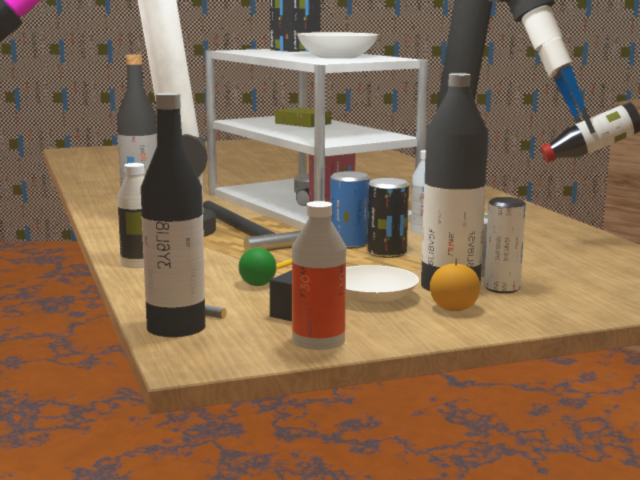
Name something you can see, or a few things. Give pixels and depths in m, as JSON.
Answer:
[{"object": "bottle", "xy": [318, 282], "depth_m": 1.124}, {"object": "can", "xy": [350, 207], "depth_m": 1.571}]

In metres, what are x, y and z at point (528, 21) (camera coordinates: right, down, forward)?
(0.340, -0.357, 1.534)

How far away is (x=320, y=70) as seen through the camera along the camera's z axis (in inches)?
62.49

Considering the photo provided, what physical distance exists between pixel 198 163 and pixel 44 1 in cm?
294.7

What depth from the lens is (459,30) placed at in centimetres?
173.3

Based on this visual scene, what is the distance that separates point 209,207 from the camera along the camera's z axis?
70.93 inches

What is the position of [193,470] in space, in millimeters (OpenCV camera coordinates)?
(-319, 582, 2372)

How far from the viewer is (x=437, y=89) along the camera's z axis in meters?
4.359

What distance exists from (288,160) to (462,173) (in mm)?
1145

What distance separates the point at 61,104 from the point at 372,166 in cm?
244.1

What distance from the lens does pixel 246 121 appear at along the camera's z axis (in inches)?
77.08

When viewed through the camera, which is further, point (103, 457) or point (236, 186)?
point (103, 457)

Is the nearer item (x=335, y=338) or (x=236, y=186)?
(x=335, y=338)

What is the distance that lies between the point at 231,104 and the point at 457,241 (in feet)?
10.321

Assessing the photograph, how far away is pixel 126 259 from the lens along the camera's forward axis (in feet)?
4.844

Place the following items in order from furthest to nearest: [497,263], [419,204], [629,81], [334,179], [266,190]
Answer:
1. [629,81]
2. [266,190]
3. [419,204]
4. [334,179]
5. [497,263]

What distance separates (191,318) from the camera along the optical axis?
1188 mm

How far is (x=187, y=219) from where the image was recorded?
45.42 inches
